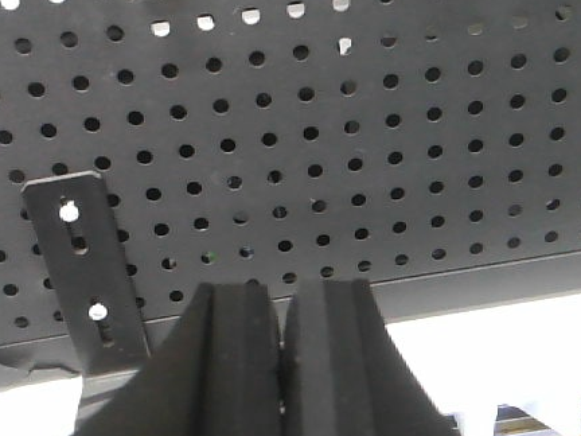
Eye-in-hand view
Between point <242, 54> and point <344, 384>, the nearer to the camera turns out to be point <344, 384>.
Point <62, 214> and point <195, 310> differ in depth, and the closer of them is point <195, 310>.
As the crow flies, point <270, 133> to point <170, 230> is 5.6 cm.
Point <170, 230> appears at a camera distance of 26.2 cm.
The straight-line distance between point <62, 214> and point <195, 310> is 16.6 cm.
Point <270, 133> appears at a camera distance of 24.9 cm.
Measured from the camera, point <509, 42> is 23.7 cm away.
